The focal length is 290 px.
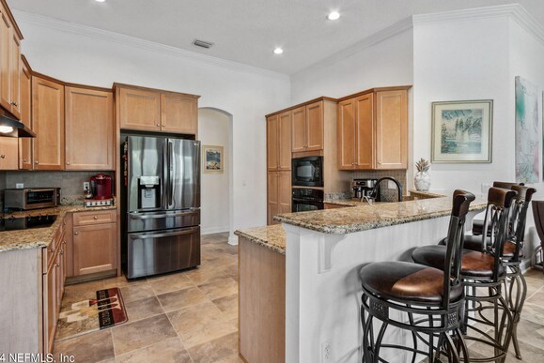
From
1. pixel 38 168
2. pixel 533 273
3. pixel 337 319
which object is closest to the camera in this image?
pixel 337 319

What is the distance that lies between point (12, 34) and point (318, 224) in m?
2.72

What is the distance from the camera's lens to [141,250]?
3587 mm

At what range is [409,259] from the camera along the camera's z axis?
6.26ft

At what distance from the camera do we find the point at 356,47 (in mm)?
4416

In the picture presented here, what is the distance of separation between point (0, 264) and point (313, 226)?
1.85 meters

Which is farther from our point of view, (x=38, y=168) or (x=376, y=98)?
(x=376, y=98)

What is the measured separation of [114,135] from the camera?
3732mm

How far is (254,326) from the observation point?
5.98 feet

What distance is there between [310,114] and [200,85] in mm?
1866

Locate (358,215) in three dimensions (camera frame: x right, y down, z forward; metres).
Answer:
(0.44, 0.17, 1.51)

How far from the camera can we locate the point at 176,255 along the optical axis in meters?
3.81

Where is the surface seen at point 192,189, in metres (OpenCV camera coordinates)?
(-1.05, 0.11, 3.87)

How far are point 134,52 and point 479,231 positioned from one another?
4749 mm

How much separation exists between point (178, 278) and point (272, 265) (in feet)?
8.11

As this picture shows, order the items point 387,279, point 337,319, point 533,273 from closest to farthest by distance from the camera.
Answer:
1. point 387,279
2. point 337,319
3. point 533,273

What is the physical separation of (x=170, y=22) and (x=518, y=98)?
14.5ft

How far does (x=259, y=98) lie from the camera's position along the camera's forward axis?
5459 mm

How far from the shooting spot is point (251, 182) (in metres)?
5.40

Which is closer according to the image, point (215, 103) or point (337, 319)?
point (337, 319)

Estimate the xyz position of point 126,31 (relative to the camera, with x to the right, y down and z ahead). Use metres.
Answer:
(-1.97, -2.03, 3.92)

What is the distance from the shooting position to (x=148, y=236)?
3.61 m

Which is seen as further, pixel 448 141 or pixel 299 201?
pixel 299 201
